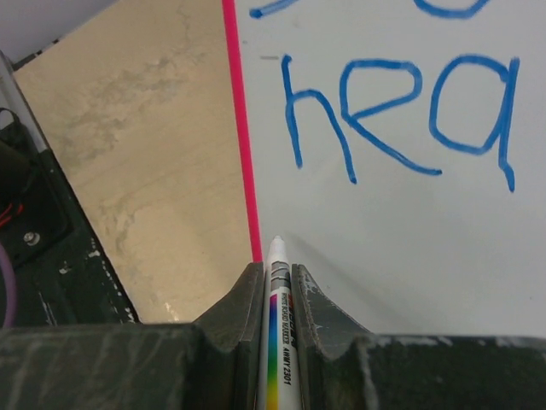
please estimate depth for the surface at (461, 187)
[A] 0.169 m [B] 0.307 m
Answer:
A
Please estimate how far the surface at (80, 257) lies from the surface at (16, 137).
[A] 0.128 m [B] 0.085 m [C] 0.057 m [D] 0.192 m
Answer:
D
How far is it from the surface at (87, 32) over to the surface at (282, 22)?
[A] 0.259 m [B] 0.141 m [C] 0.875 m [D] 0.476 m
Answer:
D
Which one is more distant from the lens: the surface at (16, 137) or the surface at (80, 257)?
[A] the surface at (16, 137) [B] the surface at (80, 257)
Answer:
A
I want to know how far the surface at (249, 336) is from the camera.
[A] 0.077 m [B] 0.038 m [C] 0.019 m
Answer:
A
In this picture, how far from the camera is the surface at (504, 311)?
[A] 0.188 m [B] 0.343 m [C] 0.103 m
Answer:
A
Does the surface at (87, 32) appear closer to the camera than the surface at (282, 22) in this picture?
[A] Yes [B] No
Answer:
B
